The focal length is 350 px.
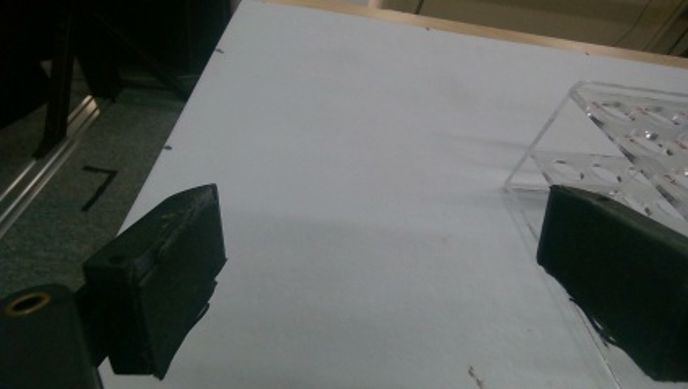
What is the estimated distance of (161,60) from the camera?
126.6 centimetres

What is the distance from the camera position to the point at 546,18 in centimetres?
146.2

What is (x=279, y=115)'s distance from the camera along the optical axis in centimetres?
23.5

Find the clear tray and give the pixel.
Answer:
(633, 153)

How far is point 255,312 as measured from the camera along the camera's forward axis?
5.46 inches

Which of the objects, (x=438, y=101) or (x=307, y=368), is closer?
(x=307, y=368)

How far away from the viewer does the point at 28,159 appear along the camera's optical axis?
103.7 cm

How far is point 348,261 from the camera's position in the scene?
16.4cm

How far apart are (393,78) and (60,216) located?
102.4cm

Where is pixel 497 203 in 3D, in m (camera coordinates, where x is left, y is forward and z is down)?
(-0.092, 0.210, 0.005)

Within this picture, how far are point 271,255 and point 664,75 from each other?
0.509 m

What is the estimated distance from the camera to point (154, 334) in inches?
2.50

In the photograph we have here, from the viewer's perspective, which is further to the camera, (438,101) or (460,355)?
(438,101)

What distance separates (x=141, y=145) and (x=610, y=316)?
1321mm

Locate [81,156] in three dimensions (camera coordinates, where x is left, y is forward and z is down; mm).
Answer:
(813, 1085, -118)

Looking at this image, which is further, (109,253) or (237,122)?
(237,122)

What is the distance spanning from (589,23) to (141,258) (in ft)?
6.224

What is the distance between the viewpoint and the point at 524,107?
11.83 inches
